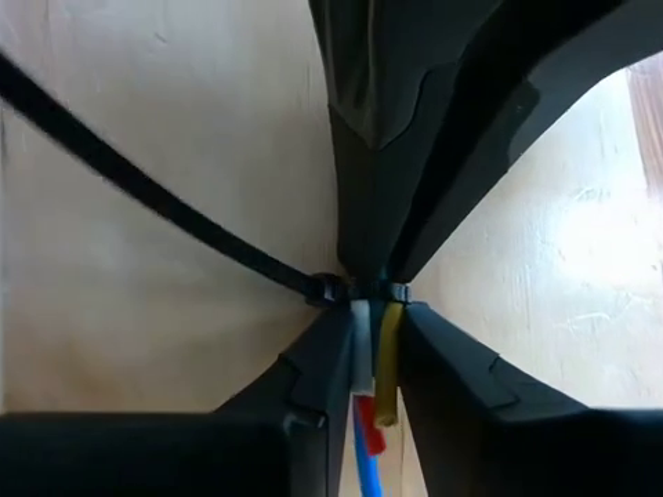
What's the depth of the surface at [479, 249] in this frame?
4.7 in
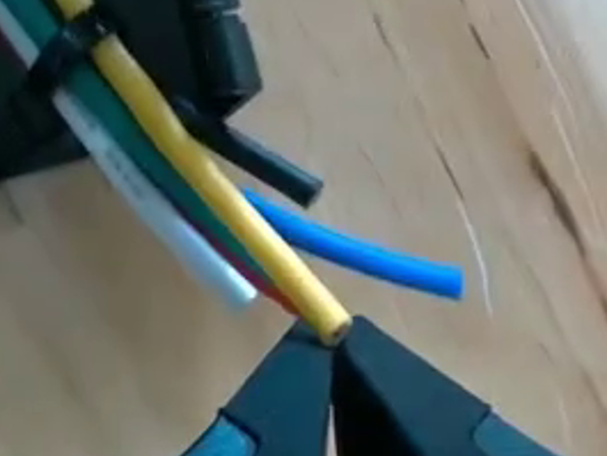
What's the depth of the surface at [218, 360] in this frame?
4.6 in
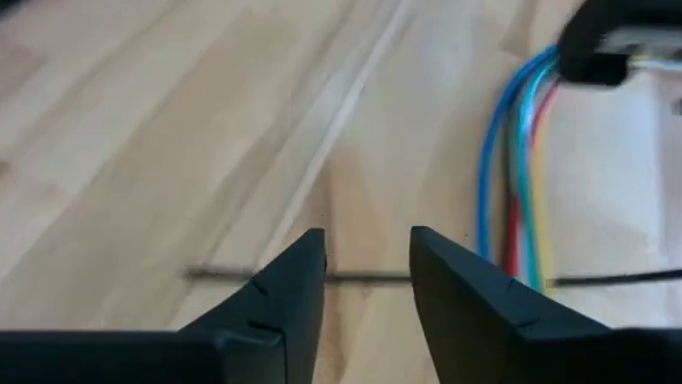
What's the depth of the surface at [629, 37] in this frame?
6.3 in
